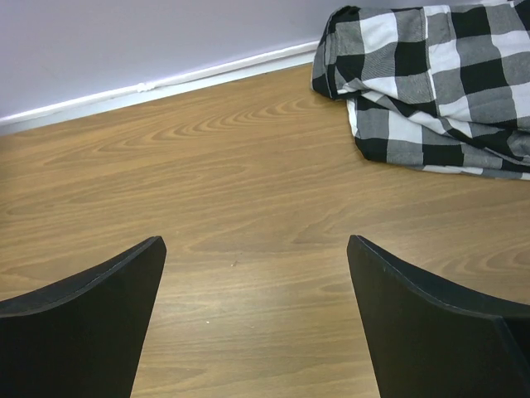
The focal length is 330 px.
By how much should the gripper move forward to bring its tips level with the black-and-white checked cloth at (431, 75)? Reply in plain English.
10.5 in along the approach axis.

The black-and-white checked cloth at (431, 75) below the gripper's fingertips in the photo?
Nope.

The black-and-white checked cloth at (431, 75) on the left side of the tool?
nope

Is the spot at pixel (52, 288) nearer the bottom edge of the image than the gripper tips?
Yep.

